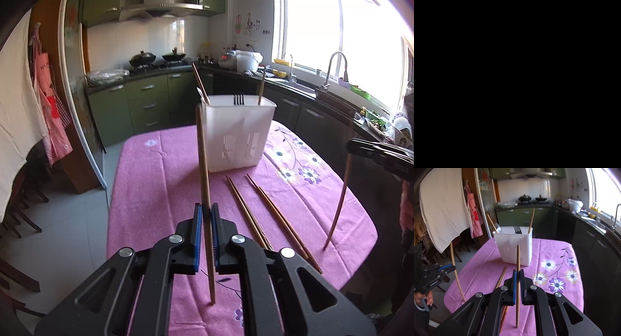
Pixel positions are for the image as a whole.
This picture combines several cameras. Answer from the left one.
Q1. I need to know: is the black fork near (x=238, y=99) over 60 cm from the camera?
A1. No.

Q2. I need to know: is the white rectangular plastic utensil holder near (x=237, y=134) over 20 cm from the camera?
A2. Yes.

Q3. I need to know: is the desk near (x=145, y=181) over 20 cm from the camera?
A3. Yes.

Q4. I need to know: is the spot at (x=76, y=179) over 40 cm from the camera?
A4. Yes.

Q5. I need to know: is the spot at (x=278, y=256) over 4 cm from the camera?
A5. Yes.

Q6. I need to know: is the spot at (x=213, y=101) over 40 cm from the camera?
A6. No.

